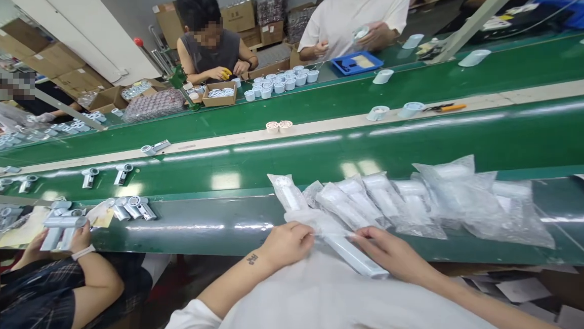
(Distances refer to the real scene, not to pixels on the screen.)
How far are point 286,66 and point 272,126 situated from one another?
4.750 feet

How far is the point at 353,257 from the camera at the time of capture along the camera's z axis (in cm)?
34.9

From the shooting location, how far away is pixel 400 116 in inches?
34.76

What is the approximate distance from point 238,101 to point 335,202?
2.824 feet

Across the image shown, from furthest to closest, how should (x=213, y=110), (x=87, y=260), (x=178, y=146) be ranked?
(x=213, y=110) > (x=178, y=146) > (x=87, y=260)

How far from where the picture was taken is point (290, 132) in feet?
2.60

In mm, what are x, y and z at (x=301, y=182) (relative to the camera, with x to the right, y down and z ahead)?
(32, 101, 744)

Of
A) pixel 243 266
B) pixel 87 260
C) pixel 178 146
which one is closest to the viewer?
pixel 243 266

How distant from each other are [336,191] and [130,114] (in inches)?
52.45

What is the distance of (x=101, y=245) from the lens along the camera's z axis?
1.460ft

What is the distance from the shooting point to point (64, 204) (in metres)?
0.46

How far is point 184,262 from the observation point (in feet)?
3.19

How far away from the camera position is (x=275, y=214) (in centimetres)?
59.8

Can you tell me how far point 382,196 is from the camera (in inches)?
24.01

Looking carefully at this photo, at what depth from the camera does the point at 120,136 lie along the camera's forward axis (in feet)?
2.69

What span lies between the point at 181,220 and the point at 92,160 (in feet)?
2.85

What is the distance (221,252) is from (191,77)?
140.5cm

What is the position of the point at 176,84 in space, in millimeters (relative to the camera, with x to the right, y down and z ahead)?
(-564, -554, 673)

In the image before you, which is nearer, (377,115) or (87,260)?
(87,260)

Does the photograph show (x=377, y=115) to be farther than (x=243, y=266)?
Yes

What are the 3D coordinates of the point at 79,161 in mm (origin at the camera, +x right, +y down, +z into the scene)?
(-1362, -32, 629)

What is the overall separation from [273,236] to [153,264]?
0.78 meters

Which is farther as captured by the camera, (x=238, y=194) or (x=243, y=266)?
(x=238, y=194)
